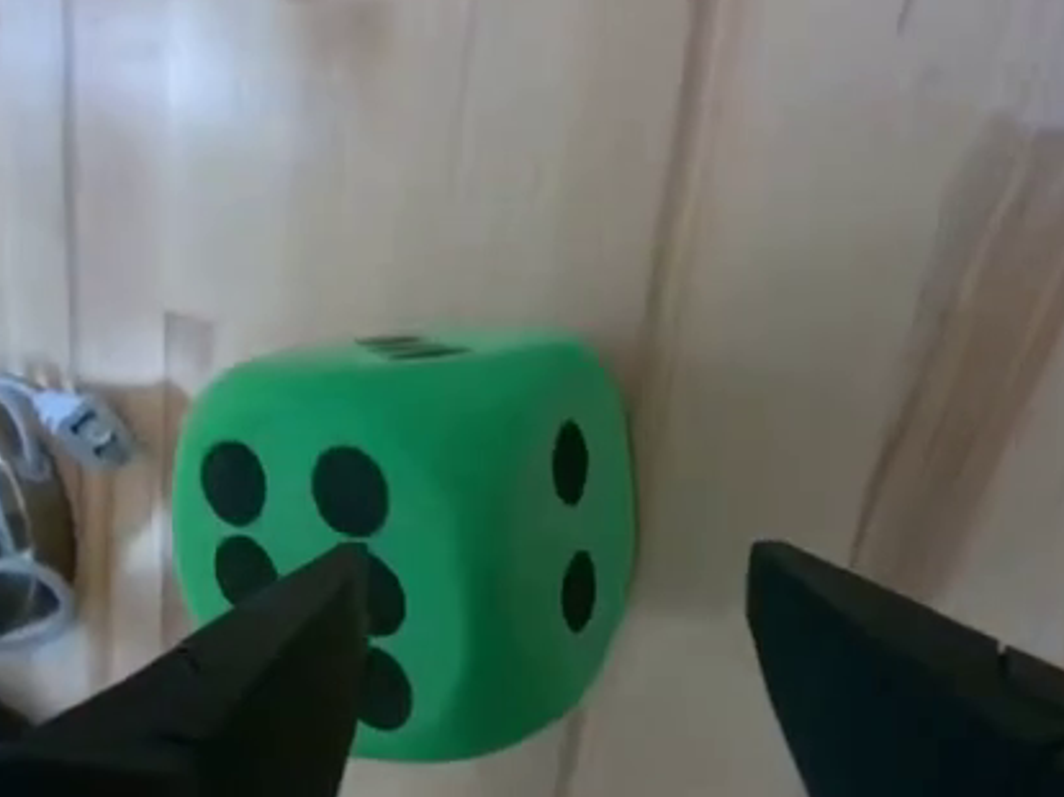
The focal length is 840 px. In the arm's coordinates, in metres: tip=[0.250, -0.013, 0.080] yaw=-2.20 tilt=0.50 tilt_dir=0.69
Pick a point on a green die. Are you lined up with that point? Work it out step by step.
Green die: pixel (433, 448)
Spot straight below the gripper: (732, 424)
Offset right in the picture ≈ -0.035 m
Offset up in the picture ≈ 0.008 m, ignoring height (the point only appears below the landing spot because of the viewpoint)
Picture right, in the arm's axes = (cos(yaw), sin(yaw)) = (cos(-2.20), sin(-2.20)) = (-0.589, -0.808)
Picture up, in the arm's axes = (-sin(yaw), cos(yaw)) = (0.808, -0.589)
Move = offset right × picture right + offset up × picture up = -0.035 × (-0.589, -0.808) + 0.008 × (0.808, -0.589) = (0.027, 0.024) m
Goal = tip + move = (0.250, -0.013) + (0.027, 0.024) = (0.277, 0.011) m
Distance to move = √(0.027² + 0.024²) = 0.036 m
Lined up (within 0.02 m)? 0.036 ≥ 0.02, so no
